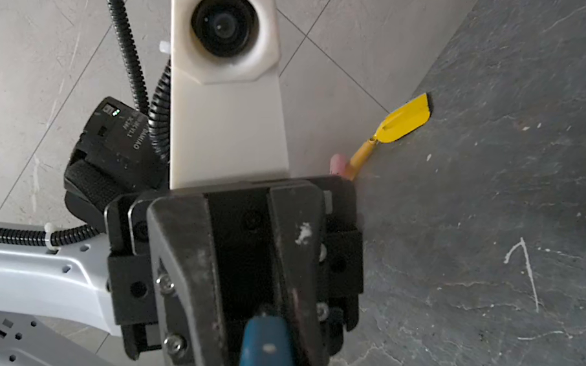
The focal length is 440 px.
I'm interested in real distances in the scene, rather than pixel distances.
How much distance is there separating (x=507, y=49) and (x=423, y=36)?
0.242m

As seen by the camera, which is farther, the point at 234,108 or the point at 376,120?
the point at 376,120

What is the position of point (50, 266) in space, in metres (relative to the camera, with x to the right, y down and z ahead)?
(-0.176, 0.056, 0.300)

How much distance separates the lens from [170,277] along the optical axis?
0.414 feet

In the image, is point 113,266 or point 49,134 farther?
point 49,134

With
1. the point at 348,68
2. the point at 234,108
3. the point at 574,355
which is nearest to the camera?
the point at 234,108

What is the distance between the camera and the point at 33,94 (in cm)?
64.6

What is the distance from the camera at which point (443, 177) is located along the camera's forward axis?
526 mm

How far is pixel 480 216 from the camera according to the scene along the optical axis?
1.449 feet

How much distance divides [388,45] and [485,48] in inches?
7.86

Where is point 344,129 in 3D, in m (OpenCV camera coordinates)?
(0.087, -0.086, 0.785)

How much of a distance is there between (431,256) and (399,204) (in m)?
0.116

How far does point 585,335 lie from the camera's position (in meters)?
0.300

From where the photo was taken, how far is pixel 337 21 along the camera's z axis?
747mm

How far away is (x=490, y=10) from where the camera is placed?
65.5 centimetres

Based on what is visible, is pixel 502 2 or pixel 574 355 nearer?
pixel 574 355

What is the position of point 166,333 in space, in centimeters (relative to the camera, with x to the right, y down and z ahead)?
(-4.1, 4.6, 13.5)

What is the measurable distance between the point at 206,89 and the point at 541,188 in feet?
1.156

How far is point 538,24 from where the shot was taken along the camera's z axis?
0.545 metres

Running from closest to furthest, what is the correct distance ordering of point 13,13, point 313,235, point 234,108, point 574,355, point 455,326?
point 313,235, point 234,108, point 574,355, point 455,326, point 13,13

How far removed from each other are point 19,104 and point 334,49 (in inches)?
19.93

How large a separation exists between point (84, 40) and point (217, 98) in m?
0.600

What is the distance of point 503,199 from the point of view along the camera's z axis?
1.405 ft
